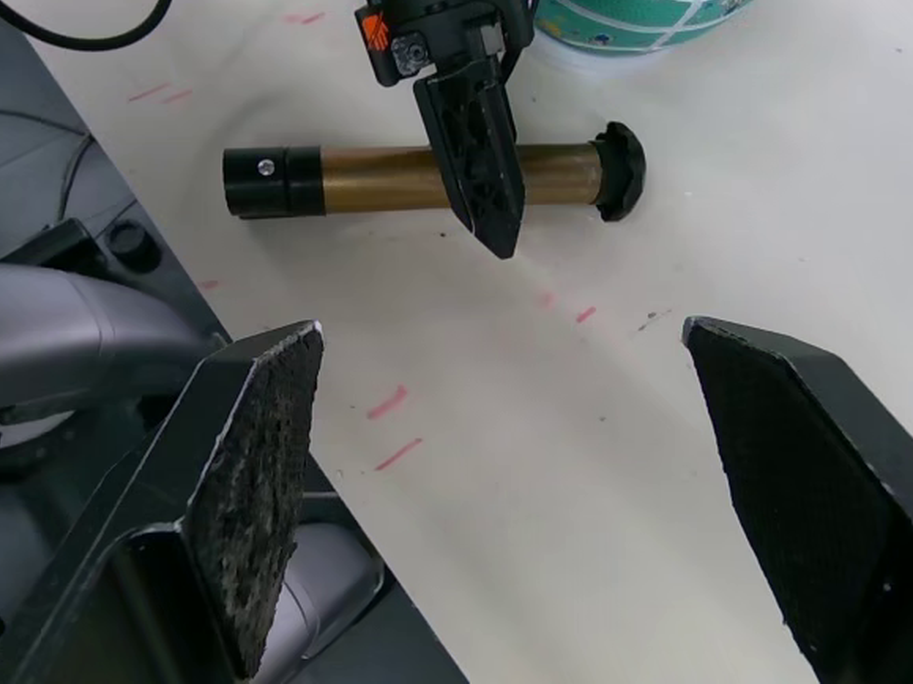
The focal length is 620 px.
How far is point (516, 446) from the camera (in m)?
0.259
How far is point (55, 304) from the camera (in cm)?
42.0
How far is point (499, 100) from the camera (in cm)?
21.8
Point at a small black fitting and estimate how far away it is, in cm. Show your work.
Pixel: (622, 152)
Endpoints: (616, 123), (624, 219)
Apparent span = sqrt((624 - 616)^2 + (219 - 123)^2) = 96 px
True span: about 4.5 cm
Distance from the camera = focal length * true span / apparent span = 620 * 4.5 / 96 = 29.1 cm
